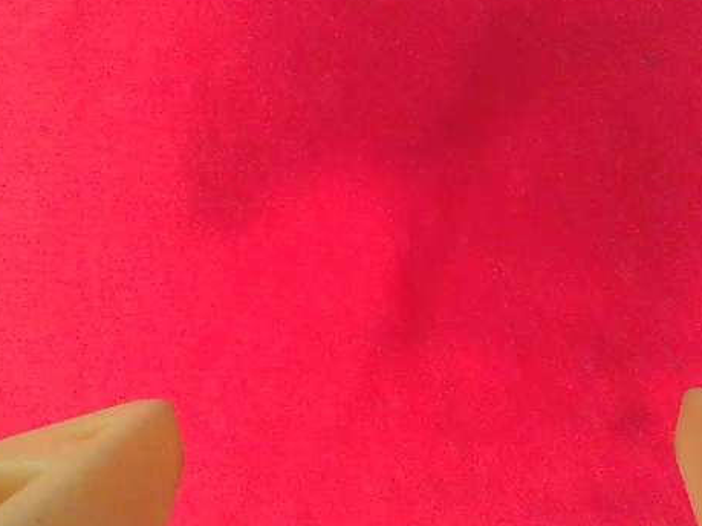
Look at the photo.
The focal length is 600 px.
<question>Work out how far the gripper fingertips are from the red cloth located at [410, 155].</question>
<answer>7.1 cm</answer>
